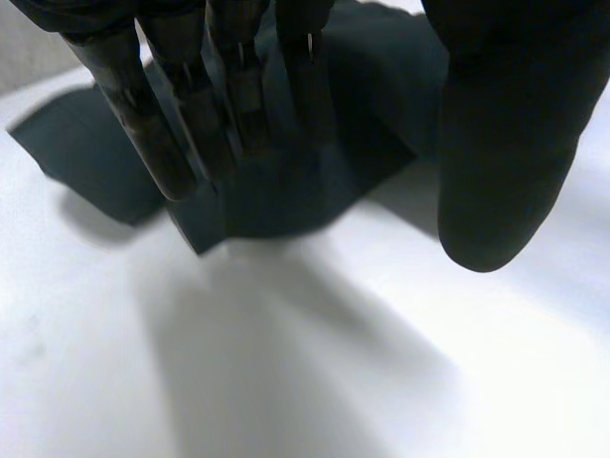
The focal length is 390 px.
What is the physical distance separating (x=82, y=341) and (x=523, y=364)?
1.103 ft

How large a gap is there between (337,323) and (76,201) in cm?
30.6

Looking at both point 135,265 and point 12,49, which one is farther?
point 12,49

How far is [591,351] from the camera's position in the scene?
28.3cm

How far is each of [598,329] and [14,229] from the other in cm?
52.1

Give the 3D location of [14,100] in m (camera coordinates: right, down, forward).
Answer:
(-0.431, -0.190, 0.570)

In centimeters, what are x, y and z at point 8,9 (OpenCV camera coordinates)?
(-42.8, -31.7, 55.7)

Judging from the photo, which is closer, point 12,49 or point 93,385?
point 93,385

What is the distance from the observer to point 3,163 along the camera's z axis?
449 mm

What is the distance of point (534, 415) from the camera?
0.258 meters

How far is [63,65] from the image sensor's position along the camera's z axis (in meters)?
0.620

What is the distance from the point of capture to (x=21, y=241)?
0.371 metres

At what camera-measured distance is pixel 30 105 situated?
21.76 inches

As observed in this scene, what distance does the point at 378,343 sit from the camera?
29.6 cm

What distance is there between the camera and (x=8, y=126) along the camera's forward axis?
1.669ft

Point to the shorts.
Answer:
[282, 192]

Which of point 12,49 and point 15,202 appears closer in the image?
point 15,202

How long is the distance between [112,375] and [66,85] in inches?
19.49
